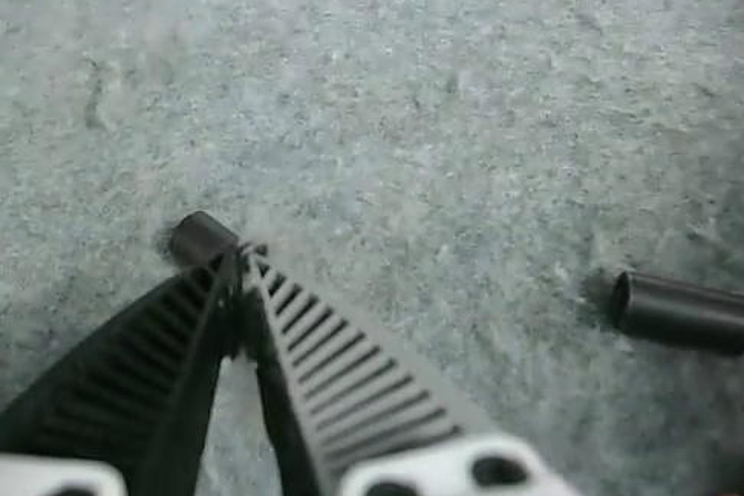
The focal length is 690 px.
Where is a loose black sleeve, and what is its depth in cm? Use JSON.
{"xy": [201, 238], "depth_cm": 21.5}
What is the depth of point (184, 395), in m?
0.09
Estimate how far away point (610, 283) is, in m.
0.21
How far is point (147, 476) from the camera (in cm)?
7.7
